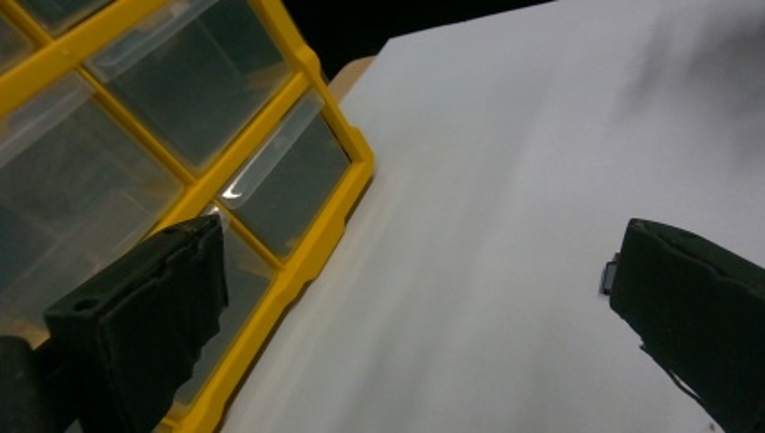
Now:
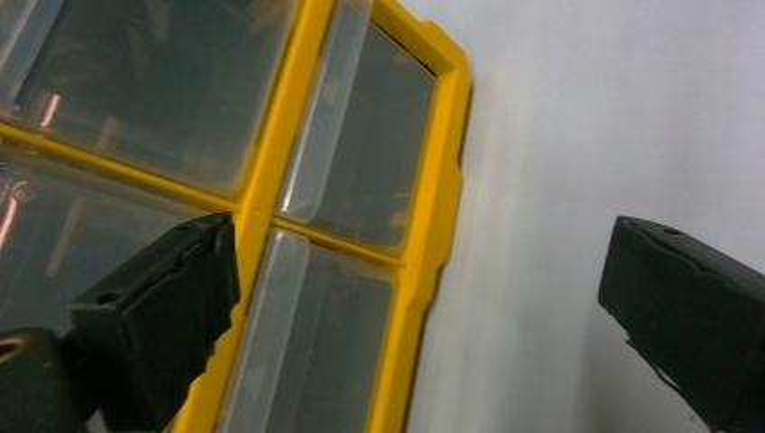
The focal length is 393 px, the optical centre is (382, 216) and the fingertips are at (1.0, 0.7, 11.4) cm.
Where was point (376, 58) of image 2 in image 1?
[315, 136]
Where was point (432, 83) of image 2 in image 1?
[346, 166]
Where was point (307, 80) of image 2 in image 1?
[268, 130]
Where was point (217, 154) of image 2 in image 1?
[194, 144]
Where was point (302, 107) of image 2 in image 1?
[258, 143]
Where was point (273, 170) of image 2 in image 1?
[226, 170]
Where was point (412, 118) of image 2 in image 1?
[325, 181]
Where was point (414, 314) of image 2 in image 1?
[278, 305]
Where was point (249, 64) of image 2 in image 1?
[237, 107]
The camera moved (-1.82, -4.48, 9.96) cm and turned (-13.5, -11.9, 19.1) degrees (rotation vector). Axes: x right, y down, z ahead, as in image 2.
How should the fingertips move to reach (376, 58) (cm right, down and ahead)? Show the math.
Same point in image 1: (315, 136)
Lens distortion: small
With the camera's turn undone = (315, 136) rotated by (13.5, 11.9, -19.1) degrees = (355, 52)
Shift in x = 355 - 376 = -21 px
Pixels from centre = 355 - 382 = -27 px
Depth = (focal length × move right - pixels from centre × move ahead) / shift = (393 × (-1.82) - (-27) × 9.96) / (-21) = (-715.26 - (-268.92)) / (-21) = -446.34 / (-21) = 21.3 cm
Right of the camera = (x - centre x) × depth / focal length = (376 - 382) × 21.3 / 393 = -0.3 cm
Down from the camera = (y - centre y) × depth / focal length = (58 - 216) × 21.3 / 393 = -8.6 cm
From the fingertips = (right, down, depth) - fingertips = (-0.3, -8.6, 21.3) - (1.0, 0.7, 11.4) = (-1.3, -9.3, 9.9) cm
Between the fingers? no
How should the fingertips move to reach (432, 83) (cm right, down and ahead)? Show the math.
Same point in image 1: (346, 166)
Lens distortion: small
With the camera's turn undone = (346, 166) rotated by (13.5, 11.9, -19.1) degrees = (396, 71)
Shift in x = 396 - 432 = -36 px
Pixels from centre = 396 - 382 = 14 px
Depth = (focal length × move right - pixels from centre × move ahead) / shift = (393 × (-1.82) - 14 × 9.96) / (-36) = (-715.26 - 139.44) / (-36) = -854.7 / (-36) = 23.7 cm
Right of the camera = (x - centre x) × depth / focal length = (432 - 382) × 23.7 / 393 = 3.0 cm
Down from the camera = (y - centre y) × depth / focal length = (83 - 216) × 23.7 / 393 = -8.0 cm
From the fingertips = (right, down, depth) - fingertips = (3.0, -8.0, 23.7) - (1.0, 0.7, 11.4) = (2.0, -8.7, 12.3) cm
Between the fingers? no
